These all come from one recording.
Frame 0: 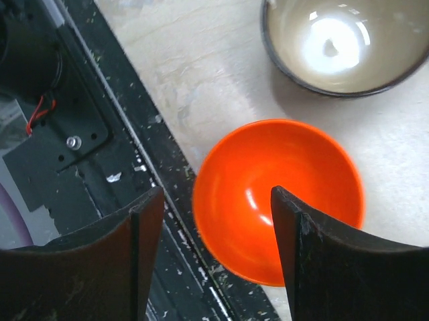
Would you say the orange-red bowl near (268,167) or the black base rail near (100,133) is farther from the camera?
the black base rail
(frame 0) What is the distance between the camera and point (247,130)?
approx. 0.183 m
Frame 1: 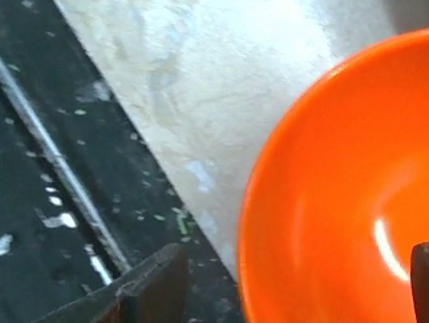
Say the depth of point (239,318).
approx. 0.193 m
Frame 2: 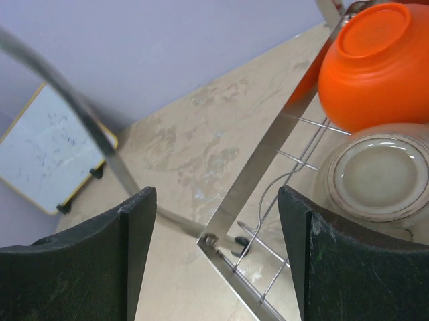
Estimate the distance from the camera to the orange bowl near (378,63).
approx. 0.175 m
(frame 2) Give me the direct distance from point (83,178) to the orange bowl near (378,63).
approx. 0.673 m
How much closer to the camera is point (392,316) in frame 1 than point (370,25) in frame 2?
0.042 m
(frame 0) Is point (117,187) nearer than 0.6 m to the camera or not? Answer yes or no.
yes
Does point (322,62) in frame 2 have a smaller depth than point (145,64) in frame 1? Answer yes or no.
no
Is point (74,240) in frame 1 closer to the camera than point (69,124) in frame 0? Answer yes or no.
yes
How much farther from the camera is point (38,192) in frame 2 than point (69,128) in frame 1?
0.465 m
